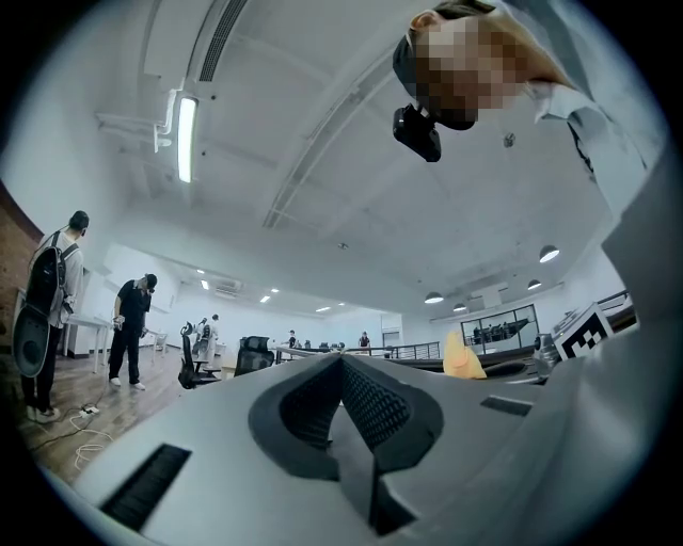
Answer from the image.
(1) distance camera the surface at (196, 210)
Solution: The distance between the lens and the surface at (196, 210) is 2.37 m.
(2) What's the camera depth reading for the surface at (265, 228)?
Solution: Looking through the camera, the surface at (265, 228) is about 3.19 m away.
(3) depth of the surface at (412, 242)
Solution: Looking through the camera, the surface at (412, 242) is about 4.05 m away.
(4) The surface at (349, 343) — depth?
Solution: From the lens, the surface at (349, 343) is about 5.45 m away.
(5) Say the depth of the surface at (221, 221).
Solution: The z-distance from the camera to the surface at (221, 221) is 2.65 m.
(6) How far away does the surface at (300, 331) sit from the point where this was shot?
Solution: The camera's distance to the surface at (300, 331) comes out to 5.96 m.
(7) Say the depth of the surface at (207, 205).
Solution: The camera sees the surface at (207, 205) at a depth of 2.51 m.
